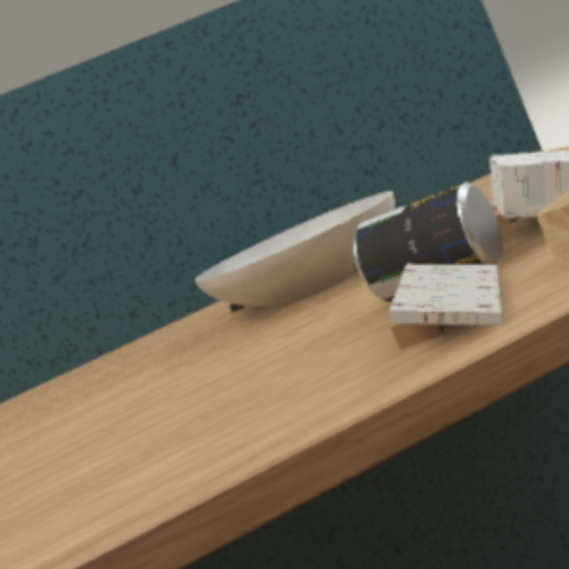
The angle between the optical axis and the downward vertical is 83 degrees.
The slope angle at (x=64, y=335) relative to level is 90 degrees.
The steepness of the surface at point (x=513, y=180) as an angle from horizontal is 90 degrees.
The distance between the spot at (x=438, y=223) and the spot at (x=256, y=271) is 298 mm.
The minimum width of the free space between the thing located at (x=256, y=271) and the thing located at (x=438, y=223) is 148 mm.
